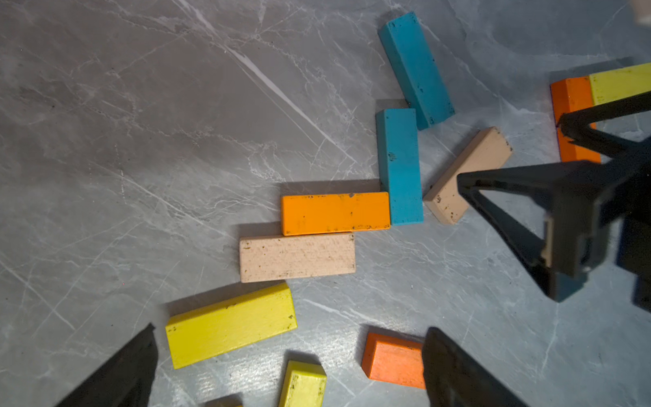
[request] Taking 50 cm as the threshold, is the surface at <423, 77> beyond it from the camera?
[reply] Nope
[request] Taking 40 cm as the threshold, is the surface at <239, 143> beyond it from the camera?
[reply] Nope
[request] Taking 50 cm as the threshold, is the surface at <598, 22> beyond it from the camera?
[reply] Nope
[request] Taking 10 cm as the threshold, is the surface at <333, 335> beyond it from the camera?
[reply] Yep
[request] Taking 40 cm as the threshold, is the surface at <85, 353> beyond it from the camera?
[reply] Nope
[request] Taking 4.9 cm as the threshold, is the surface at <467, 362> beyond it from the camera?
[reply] Yep
